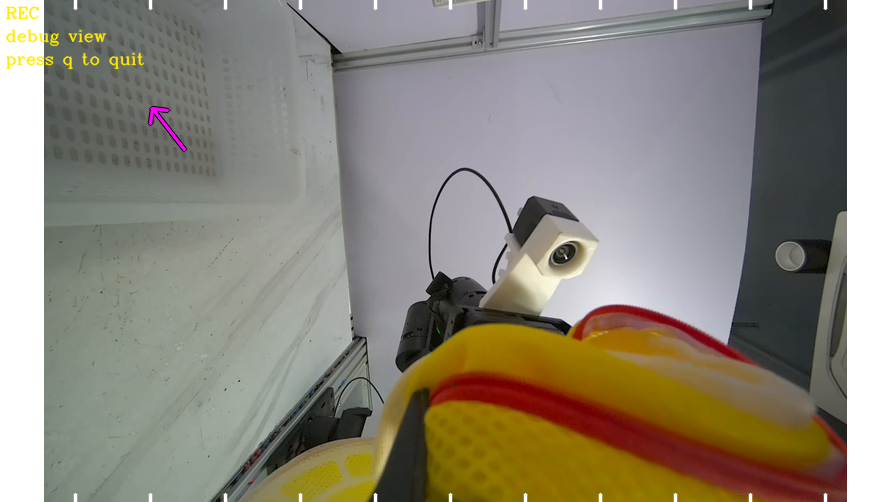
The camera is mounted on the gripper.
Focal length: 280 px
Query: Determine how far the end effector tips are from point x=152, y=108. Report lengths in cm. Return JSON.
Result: {"answer_cm": 42.8}
